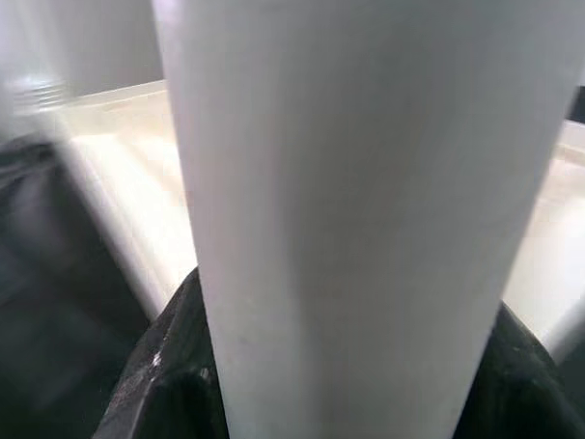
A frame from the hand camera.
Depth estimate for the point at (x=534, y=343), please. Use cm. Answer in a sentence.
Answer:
The z-distance from the camera to the point at (x=534, y=343) is 6.2 centimetres.
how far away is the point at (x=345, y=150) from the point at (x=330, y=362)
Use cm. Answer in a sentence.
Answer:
The direct distance between the point at (x=330, y=362) and the point at (x=345, y=150) works out to 2.9 centimetres.
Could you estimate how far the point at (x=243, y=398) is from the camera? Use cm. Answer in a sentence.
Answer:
The distance between the lens and the point at (x=243, y=398) is 6.0 centimetres.
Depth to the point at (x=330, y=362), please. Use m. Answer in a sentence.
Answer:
Looking through the camera, the point at (x=330, y=362) is about 0.053 metres away.
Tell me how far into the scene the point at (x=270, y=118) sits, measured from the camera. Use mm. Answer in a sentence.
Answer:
The point at (x=270, y=118) appears at a camera distance of 47 millimetres.
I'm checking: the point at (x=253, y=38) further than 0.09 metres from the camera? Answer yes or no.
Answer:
No.
